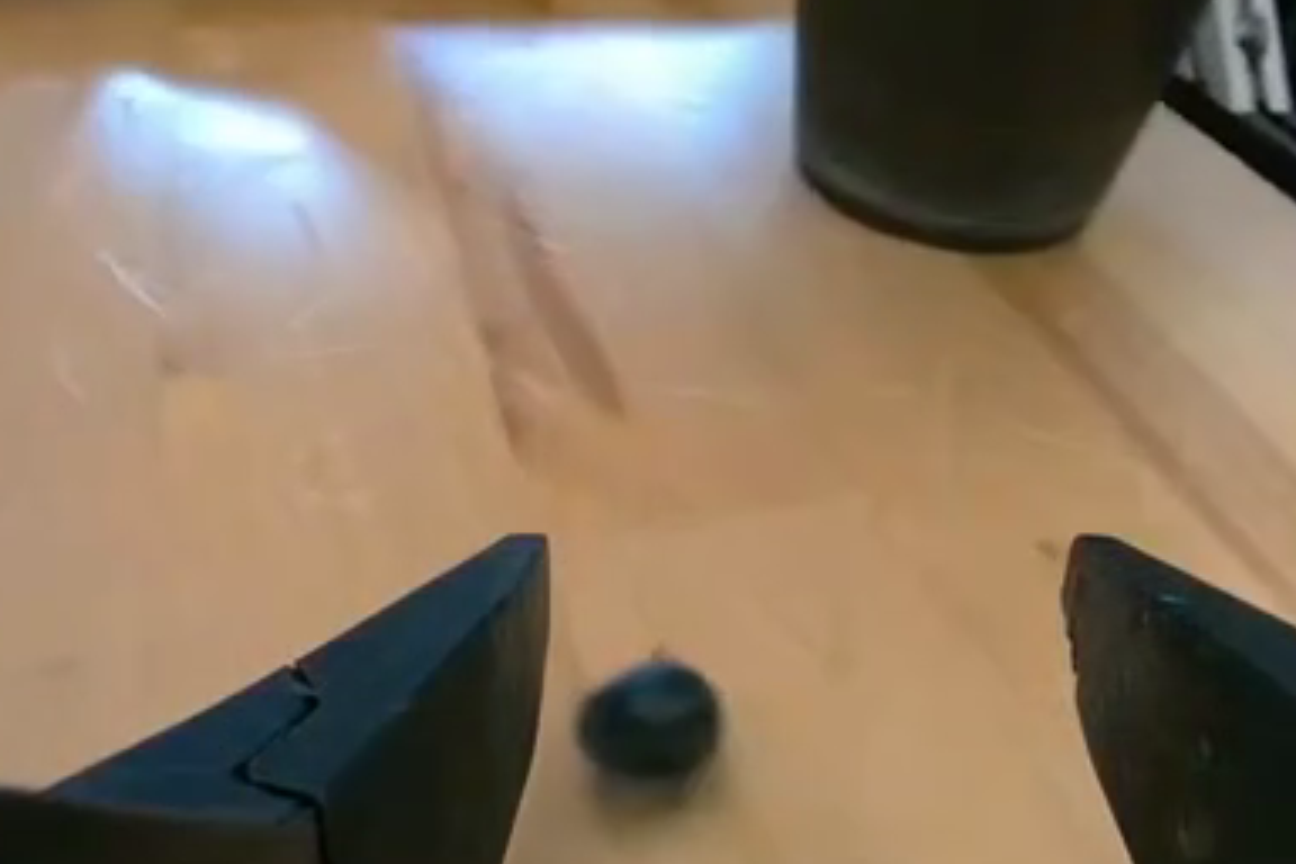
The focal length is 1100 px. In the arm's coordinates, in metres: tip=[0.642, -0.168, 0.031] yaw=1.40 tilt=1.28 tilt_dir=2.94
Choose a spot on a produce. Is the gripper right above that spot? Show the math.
Produce: at (649, 723)
Spot straight below the gripper: (782, 752)
Gap right in the image ≈ -0.016 m
Gap up in the image ≈ -0.004 m
Image right, in the arm's axes = (cos(yaw), sin(yaw)) = (cos(1.40), sin(1.40)) = (0.170, 0.985)
Image up, in the arm's axes = (-sin(yaw), cos(yaw)) = (-0.985, 0.170)
Move = gap right * image right + gap up * image up = -0.016 * (0.170, 0.985) + (-0.004) * (-0.985, 0.170) = (0.001, -0.016) m
Target = tip + move = (0.642, -0.168) + (0.001, -0.016) = (0.643, -0.184) m
Distance to move = sqrt(0.001^2 + (-0.016)^2) = 0.016 m
Lined up (within 0.02 m)? 0.016 < 0.02, so yes
